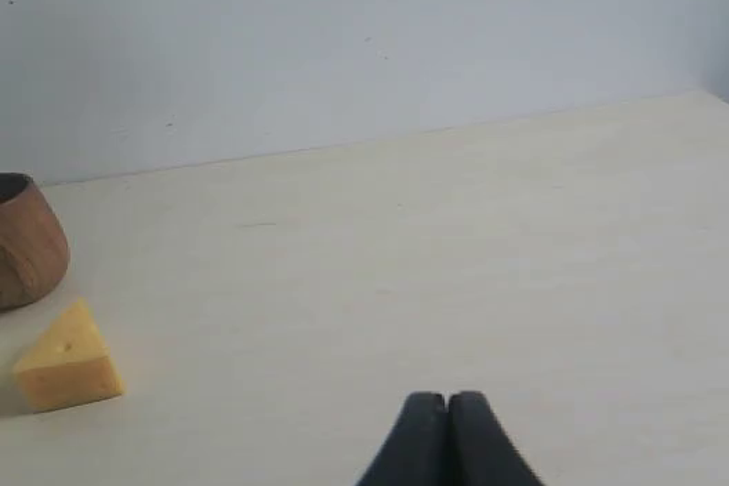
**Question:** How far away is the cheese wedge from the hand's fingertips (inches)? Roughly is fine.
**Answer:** 13

